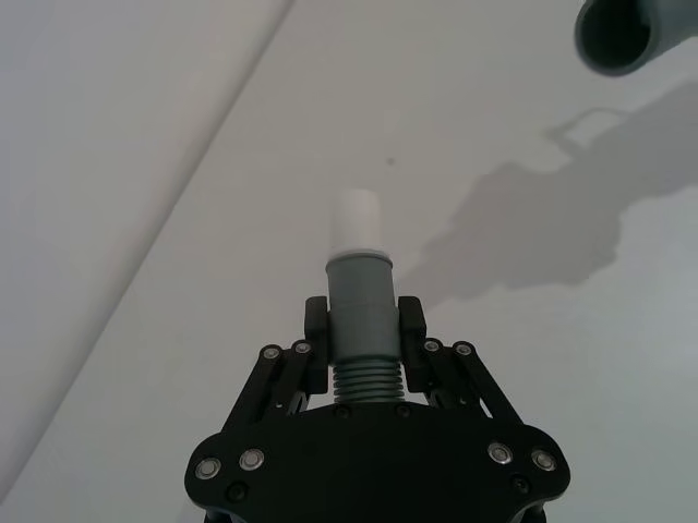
How far away from the viewer does pixel (251, 254) sit?
A) 0.123m
B) 0.259m
=> B
Of pixel (323, 320) and pixel (125, 238), is the latter farther from the camera?
A) Yes
B) No
=> A
Which is farther away in this picture, pixel (384, 483) or pixel (577, 80)?
A) pixel (577, 80)
B) pixel (384, 483)
=> A
How far away from the viewer does pixel (574, 114) sit?
A) 0.295m
B) 0.143m
=> A
Give the 3D distance separating pixel (125, 238) and pixel (384, 483).
A) 0.461m
B) 0.856m
C) 0.248m
D) 0.134m
=> C
Where along the depth axis is pixel (588, 368), counting from the camera?
A) 0.210m
B) 0.100m
C) 0.441m
=> A
Length of the straight line joining pixel (588, 368) and pixel (251, 254)?
A) 0.908m
B) 0.192m
C) 1.975m
D) 0.418m
=> B
